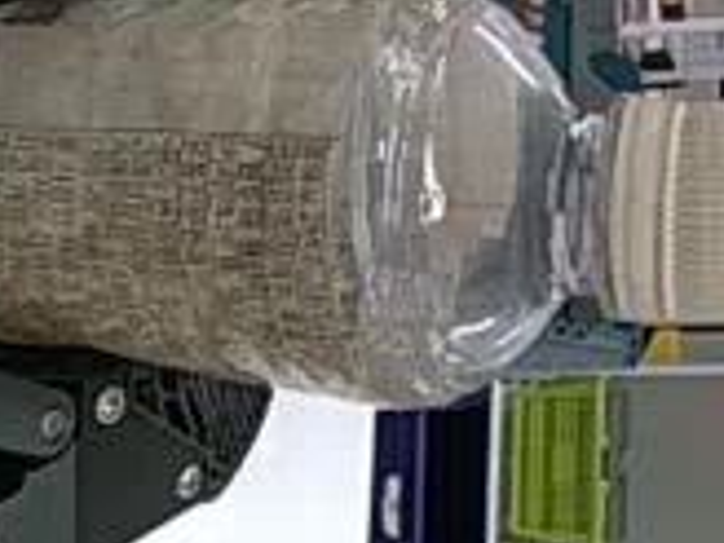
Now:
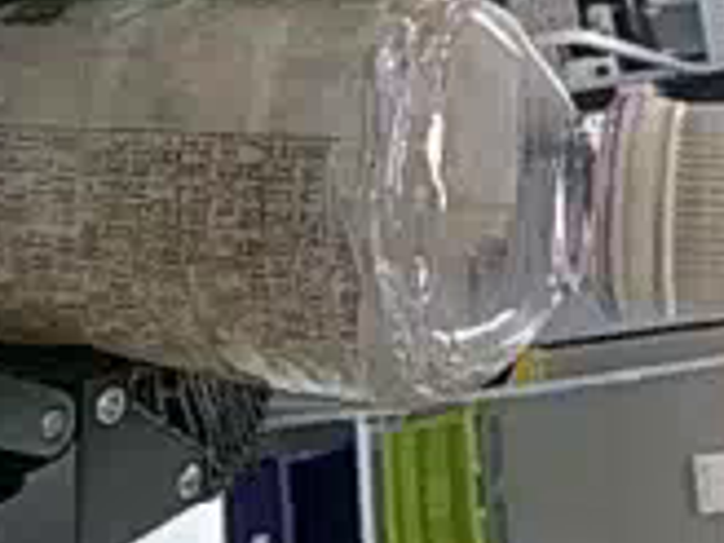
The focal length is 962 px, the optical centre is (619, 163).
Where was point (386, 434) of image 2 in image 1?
[519, 397]
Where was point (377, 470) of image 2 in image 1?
[507, 430]
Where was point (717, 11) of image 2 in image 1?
out of view
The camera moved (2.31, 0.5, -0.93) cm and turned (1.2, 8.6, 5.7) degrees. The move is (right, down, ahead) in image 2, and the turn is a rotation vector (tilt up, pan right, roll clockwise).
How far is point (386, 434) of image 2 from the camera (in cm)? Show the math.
In image 1: (519, 397)
Lens distortion: small
Without the rotation = (519, 397) rotated by (-1.2, -8.6, -5.7) degrees = (395, 441)
Shift in x = 395 - 386 = 9 px, too small to triangulate
Depth by eye ≈ 194.2 cm
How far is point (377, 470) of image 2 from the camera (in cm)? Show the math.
In image 1: (507, 430)
Lens distortion: small
Without the rotation = (507, 430) rotated by (-1.2, -8.6, -5.7) degrees = (385, 477)
Shift in x = 385 - 377 = 8 px, too small to triangulate
Depth by eye ≈ 189.9 cm
